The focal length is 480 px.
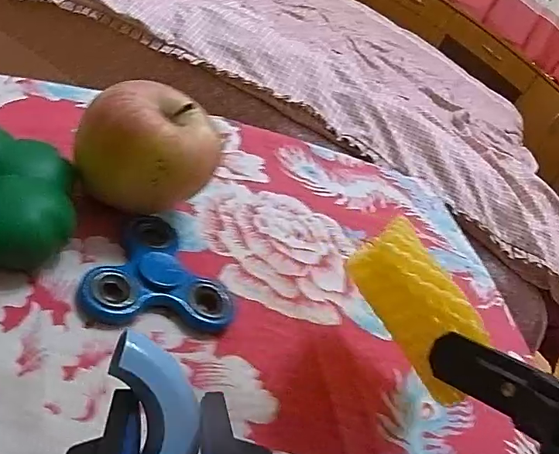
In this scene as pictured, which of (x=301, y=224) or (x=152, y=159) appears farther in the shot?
(x=301, y=224)

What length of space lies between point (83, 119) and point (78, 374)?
12.0 centimetres

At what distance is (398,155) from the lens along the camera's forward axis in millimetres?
752

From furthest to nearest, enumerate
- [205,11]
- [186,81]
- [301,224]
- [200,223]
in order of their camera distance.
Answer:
[205,11] > [186,81] > [301,224] > [200,223]

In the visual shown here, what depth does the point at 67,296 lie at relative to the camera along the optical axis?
18.5cm

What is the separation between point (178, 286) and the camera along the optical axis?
0.685 feet

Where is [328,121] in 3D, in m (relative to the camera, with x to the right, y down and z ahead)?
(0.082, -0.168, 0.748)

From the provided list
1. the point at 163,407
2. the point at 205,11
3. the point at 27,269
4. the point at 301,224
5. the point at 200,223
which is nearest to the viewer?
the point at 163,407

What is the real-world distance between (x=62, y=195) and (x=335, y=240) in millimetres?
182

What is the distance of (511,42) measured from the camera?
2772mm

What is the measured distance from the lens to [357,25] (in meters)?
1.491

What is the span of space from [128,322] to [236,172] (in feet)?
0.513

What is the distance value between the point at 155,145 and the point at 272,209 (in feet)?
0.389

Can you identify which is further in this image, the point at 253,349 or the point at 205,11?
the point at 205,11

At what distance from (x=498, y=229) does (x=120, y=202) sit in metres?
0.672

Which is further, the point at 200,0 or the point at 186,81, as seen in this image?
the point at 200,0

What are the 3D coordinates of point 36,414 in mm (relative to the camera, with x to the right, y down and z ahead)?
(-84, 65, 142)

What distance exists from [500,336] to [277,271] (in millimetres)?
209

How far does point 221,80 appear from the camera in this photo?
757mm

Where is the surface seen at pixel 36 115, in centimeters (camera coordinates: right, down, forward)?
(-15.0, -7.5, 27.0)

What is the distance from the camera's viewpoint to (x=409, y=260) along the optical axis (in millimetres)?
183

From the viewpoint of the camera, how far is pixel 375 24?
171.5 cm

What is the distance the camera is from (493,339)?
0.339 m
